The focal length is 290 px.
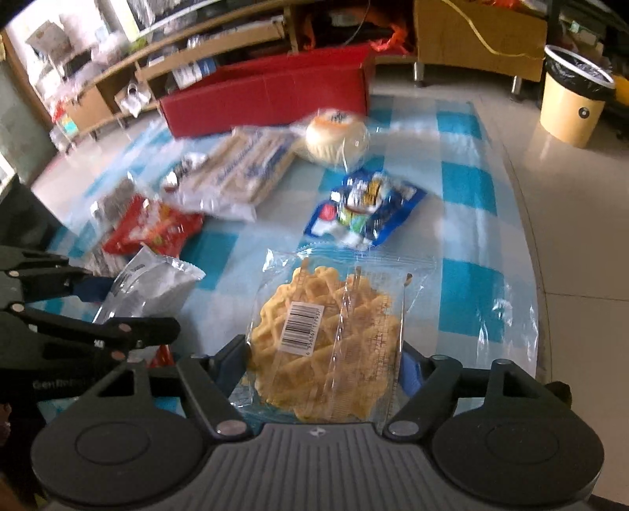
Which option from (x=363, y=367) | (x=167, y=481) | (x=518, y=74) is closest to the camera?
(x=167, y=481)

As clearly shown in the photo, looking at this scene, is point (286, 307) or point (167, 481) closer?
point (167, 481)

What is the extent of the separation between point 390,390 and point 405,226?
142mm

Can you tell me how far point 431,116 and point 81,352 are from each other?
1.308 ft

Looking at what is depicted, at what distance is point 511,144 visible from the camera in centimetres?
64.5

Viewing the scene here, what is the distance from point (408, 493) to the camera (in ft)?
0.122

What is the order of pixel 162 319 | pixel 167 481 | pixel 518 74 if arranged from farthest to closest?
pixel 518 74 → pixel 162 319 → pixel 167 481

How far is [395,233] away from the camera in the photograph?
0.219m

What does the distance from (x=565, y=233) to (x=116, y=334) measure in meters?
0.766

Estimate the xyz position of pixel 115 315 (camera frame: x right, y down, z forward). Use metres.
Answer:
(-0.120, 0.025, 0.142)

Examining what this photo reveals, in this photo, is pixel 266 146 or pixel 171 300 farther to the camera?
pixel 266 146

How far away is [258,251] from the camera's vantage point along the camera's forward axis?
22.8 cm

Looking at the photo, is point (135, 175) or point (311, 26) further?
point (311, 26)

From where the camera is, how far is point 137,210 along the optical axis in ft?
0.796

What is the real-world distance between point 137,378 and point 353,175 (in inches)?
8.99

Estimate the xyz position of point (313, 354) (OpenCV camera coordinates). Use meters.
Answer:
(-0.002, 0.035, 0.122)

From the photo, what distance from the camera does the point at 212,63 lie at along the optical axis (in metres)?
0.876

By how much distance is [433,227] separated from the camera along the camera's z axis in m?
0.222

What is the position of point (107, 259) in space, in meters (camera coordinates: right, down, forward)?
(-0.194, -0.012, 0.220)

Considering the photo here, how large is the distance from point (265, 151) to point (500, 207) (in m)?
0.235

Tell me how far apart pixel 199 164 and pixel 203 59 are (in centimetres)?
99.8

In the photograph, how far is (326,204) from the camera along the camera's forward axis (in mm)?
229

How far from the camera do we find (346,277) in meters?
0.140
